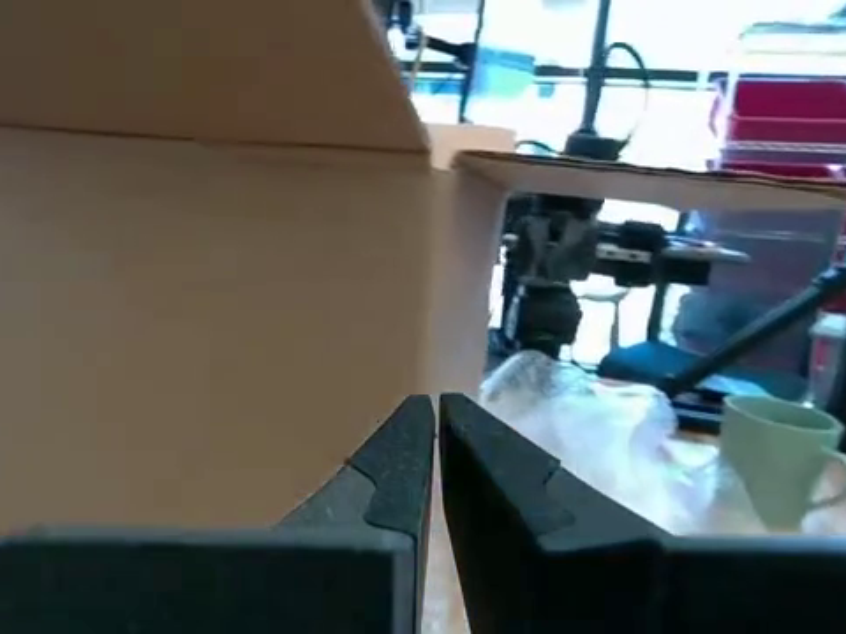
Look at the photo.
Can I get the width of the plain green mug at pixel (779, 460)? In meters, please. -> My estimate is 0.09 meters.
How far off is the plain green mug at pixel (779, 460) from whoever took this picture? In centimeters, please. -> Its depth is about 48 centimeters.
